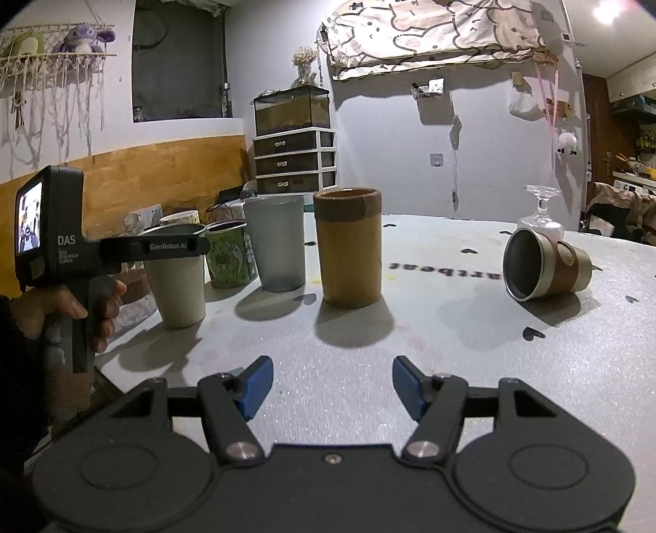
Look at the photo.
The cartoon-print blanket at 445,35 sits 92cm from the camera.
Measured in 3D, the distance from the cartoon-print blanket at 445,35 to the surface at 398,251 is 108cm.
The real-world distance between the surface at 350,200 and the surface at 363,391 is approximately 17cm.
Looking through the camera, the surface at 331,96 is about 128cm away.
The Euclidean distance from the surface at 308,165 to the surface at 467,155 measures 66cm.
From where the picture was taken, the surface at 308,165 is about 123cm away.
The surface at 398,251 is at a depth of 49cm.
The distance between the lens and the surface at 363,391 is 21cm.
